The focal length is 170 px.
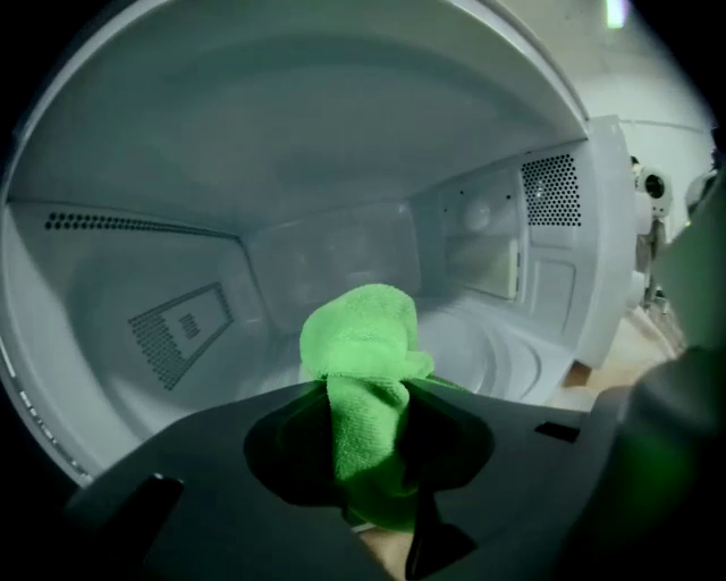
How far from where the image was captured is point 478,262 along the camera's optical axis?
0.196 meters

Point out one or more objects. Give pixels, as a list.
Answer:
- green cloth (361, 342)

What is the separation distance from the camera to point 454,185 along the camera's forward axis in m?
0.189

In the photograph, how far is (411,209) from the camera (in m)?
0.287

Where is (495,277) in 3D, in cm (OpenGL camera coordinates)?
(15.8, 1.6, -17.8)

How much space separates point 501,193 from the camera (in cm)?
13.5

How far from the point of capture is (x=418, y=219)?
283mm

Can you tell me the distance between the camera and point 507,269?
0.159m

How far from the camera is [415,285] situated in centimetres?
33.0

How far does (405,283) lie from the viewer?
0.327 meters
